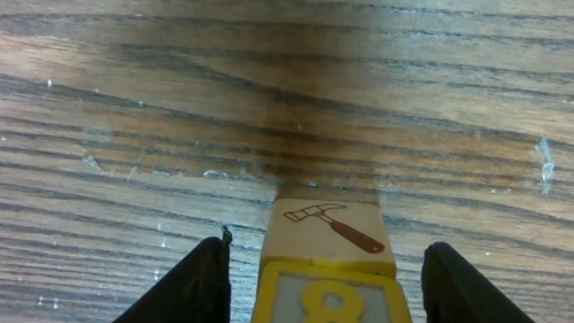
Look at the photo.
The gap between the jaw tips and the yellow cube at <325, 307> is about 1.9 cm.
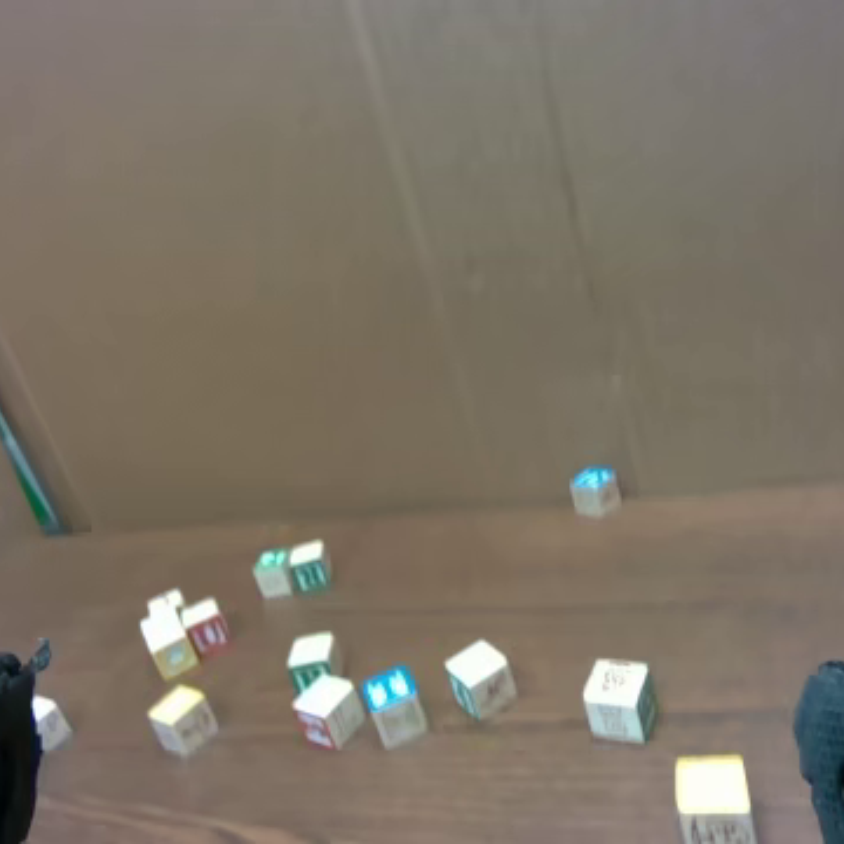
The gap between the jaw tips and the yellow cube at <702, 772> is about 31.6 cm.
